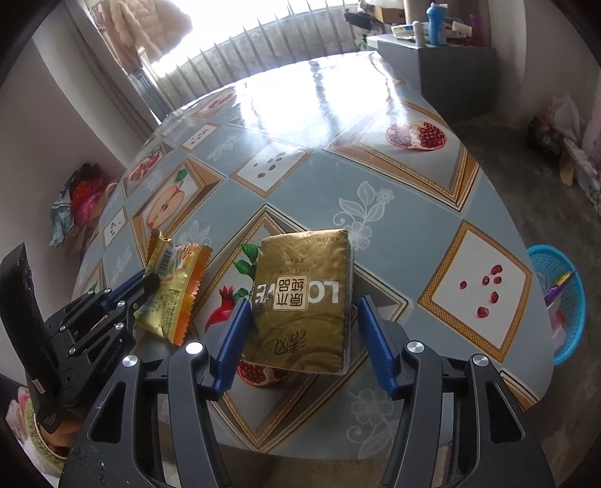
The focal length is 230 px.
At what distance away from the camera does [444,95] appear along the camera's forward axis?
67.3cm

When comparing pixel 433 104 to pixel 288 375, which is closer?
pixel 288 375

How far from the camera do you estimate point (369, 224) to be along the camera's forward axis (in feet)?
0.49

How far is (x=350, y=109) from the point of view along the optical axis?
0.753 feet

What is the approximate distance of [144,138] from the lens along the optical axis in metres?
1.02

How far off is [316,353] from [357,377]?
0.104ft

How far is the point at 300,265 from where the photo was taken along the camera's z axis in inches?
4.62

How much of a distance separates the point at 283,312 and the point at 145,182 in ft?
1.21

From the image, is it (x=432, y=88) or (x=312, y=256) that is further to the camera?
(x=432, y=88)

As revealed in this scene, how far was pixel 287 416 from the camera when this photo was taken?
10.4 centimetres

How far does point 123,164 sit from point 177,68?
4.733 ft

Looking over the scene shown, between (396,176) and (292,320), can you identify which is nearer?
(292,320)

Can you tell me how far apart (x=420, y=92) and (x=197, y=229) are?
2.958ft

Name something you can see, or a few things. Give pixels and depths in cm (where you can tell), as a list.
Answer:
- grey cabinet (451, 68)
- gold tissue pack (301, 300): 10.8 cm
- wrapper (177, 285): 14.8 cm
- blue plastic basket (560, 300)

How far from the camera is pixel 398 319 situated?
0.377 feet

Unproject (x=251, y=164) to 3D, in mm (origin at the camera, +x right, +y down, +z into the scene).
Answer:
(-58, -86, 226)

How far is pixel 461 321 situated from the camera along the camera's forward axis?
102 millimetres

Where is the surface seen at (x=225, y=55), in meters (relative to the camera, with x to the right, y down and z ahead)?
(-0.753, -1.763, 1.485)
